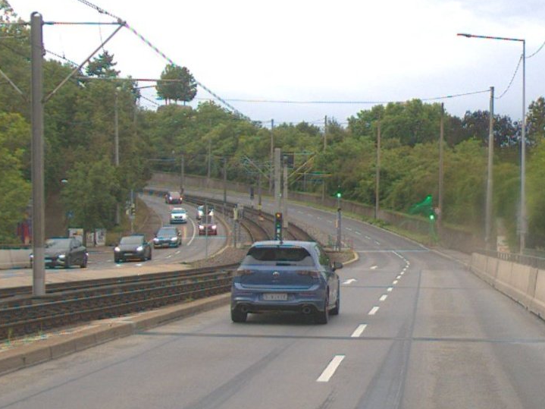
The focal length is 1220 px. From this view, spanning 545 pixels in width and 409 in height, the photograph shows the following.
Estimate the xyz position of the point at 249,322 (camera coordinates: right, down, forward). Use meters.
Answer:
(-0.42, 2.10, 23.00)

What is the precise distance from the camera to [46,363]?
49.7ft

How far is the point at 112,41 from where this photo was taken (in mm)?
29137

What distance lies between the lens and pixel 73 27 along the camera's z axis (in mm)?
29449

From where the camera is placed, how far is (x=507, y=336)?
20149 millimetres

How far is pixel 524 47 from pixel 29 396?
1922 inches

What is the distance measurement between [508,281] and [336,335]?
17140 millimetres

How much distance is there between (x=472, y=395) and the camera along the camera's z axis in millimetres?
12226

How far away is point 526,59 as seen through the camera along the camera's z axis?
58126 mm

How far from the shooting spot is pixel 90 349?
1706 cm

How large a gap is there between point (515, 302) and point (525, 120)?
1125 inches

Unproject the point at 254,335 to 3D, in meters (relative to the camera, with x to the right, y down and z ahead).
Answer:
(-0.29, 2.08, 20.71)

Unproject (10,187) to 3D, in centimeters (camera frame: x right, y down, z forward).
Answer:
(-1468, -89, 7215)

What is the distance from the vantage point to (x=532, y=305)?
27266 mm

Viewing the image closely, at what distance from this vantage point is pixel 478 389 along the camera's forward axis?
1289 centimetres
